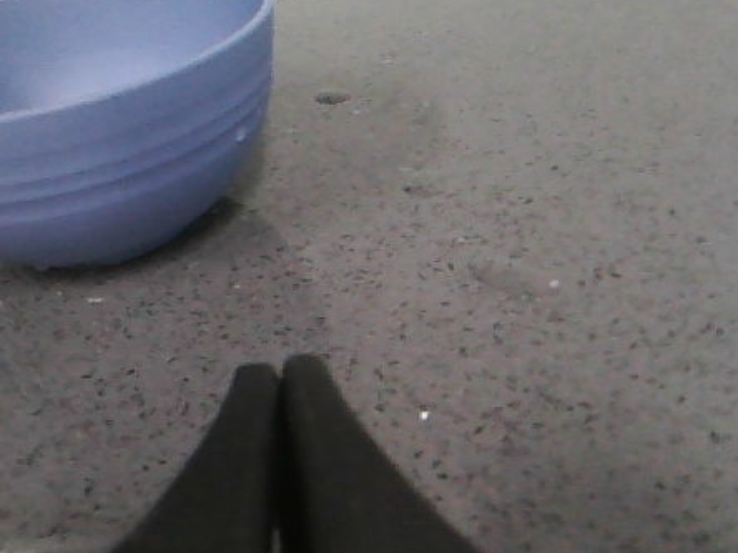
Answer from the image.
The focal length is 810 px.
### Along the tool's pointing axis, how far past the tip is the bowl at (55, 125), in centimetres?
Estimated 10.7 cm.

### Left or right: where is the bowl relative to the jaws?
Looks like left.

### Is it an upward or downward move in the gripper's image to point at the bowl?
Up.

